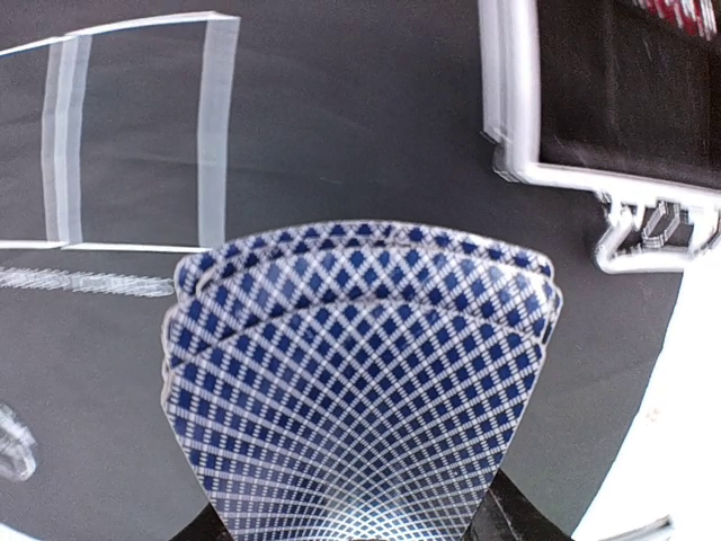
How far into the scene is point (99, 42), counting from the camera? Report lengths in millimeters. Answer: 117 mm.
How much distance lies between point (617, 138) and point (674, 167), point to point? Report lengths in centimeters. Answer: 3.1 cm.
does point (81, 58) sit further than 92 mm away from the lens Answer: Yes.
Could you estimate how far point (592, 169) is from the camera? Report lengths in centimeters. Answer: 12.3 cm.
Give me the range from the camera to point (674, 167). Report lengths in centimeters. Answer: 13.1 cm.
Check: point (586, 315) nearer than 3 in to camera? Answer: No.
